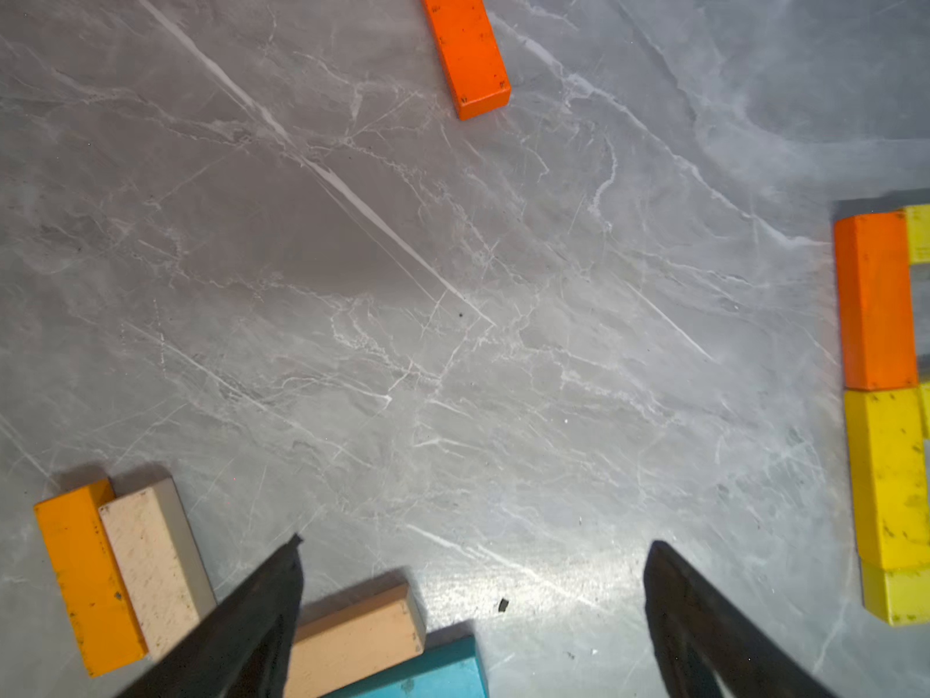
**How far ahead of the fingertips, along the approach axis, is the spare tan block at (353,640)? No need to be exact.**
5 cm

**Tell me whether the spare tan block at (353,640) is left or right of the end effector.**
left

**How far apart sideways are the gripper tips and the teal block at (431,670), and in what direction? No need to be exact.**
left by 2 cm

**How much should the claw move across and up or down to aim at the loose orange block at (468,54)? No need to be exact.**
left by 0 cm, then up by 12 cm

**What's the remaining forward stroke to the loose orange block at (468,54)? No need to be exact.**
18 cm

